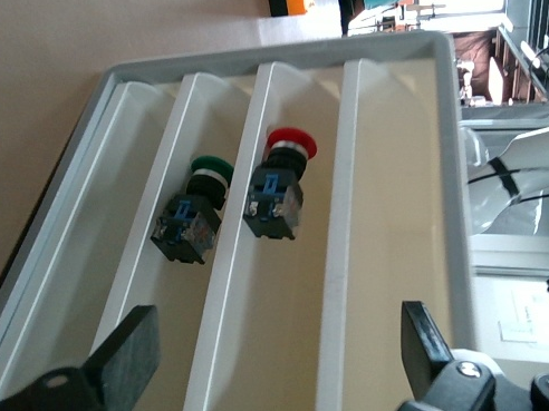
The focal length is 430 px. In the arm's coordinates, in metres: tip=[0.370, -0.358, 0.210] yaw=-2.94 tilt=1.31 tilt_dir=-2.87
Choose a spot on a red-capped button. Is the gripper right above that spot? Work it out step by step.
Red-capped button: pixel (283, 172)
Where the gripper would land: left of the picture
Gap right in the picture ≈ 0.125 m
Gap up in the picture ≈ 0.046 m
Picture right, in the arm's axes = (cos(yaw), sin(yaw)) = (cos(-2.94), sin(-2.94)) = (-0.980, -0.200)
Picture up, in the arm's axes = (-sin(yaw), cos(yaw)) = (0.200, -0.980)
Move = gap right * picture right + gap up * picture up = 0.125 * (-0.980, -0.200) + 0.046 * (0.200, -0.980) = (-0.113, -0.070) m
Goal = tip + move = (0.370, -0.358) + (-0.113, -0.070) = (0.257, -0.428) m
Distance to move = sqrt((-0.113)^2 + (-0.070)^2) = 0.133 m
Lined up (within 0.02 m)? 0.133 >= 0.02, so no
